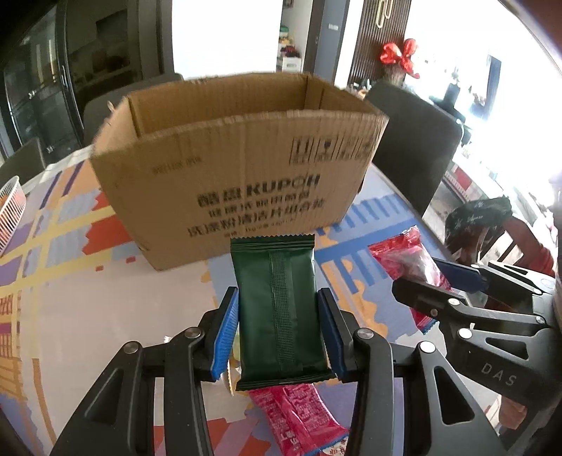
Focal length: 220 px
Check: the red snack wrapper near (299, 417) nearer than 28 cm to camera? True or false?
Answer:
true
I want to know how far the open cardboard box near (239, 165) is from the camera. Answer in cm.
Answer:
The camera is 14.0 cm from the open cardboard box near (239, 165).
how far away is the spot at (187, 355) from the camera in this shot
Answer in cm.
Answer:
Looks like 6.4 cm.
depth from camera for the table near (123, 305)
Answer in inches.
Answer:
It's about 7.1 in away.
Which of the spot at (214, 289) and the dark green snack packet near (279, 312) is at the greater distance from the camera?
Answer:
The spot at (214, 289) is further.
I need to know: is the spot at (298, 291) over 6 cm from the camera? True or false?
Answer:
true
